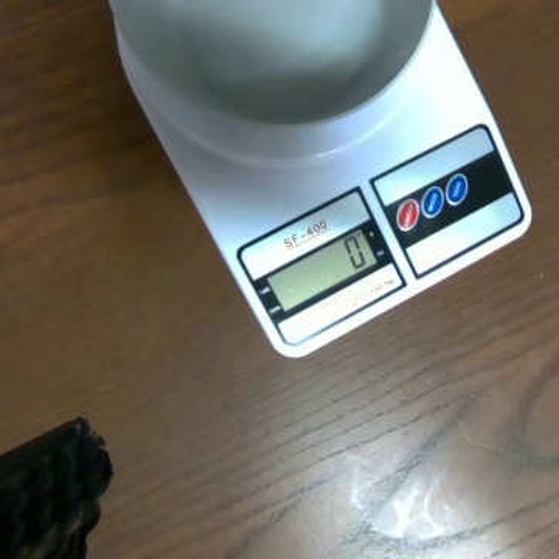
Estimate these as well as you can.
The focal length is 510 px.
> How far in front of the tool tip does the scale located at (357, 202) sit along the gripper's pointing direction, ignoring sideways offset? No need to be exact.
Around 17 centimeters
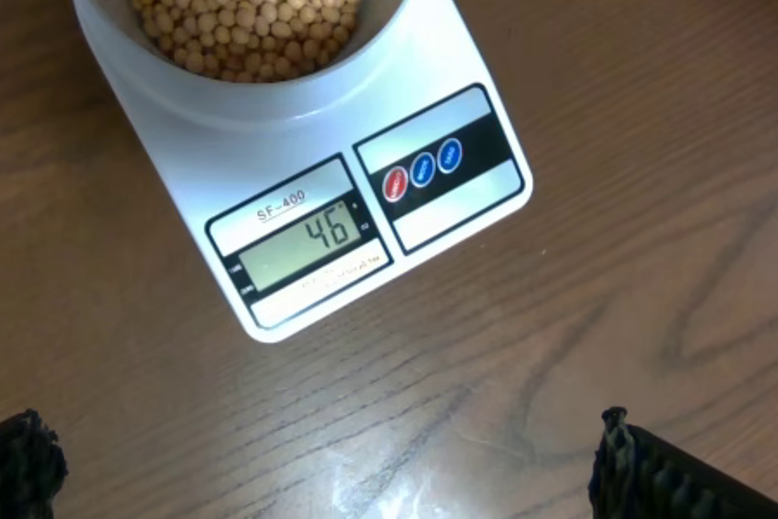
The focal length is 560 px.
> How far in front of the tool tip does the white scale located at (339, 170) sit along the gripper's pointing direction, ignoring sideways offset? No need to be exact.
Around 17 centimeters
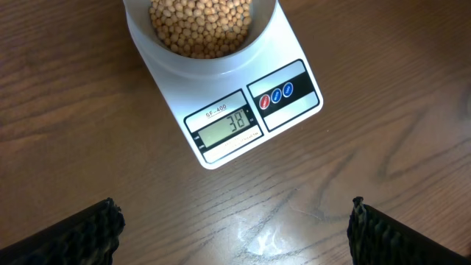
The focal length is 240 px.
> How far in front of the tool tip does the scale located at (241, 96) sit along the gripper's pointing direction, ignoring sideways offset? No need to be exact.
Around 17 centimeters
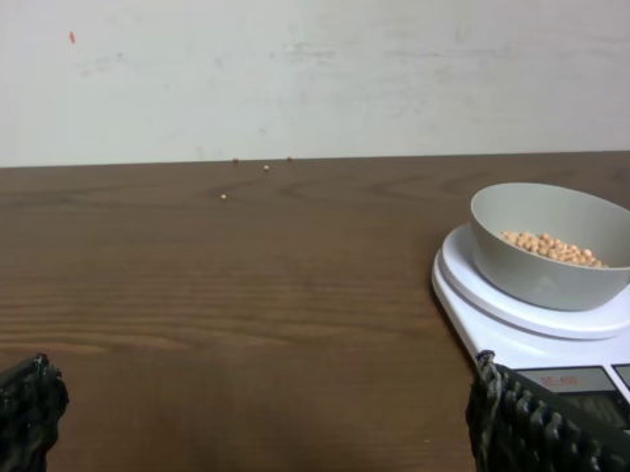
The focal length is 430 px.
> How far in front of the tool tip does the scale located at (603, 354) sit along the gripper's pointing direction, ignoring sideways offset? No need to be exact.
Around 15 centimeters
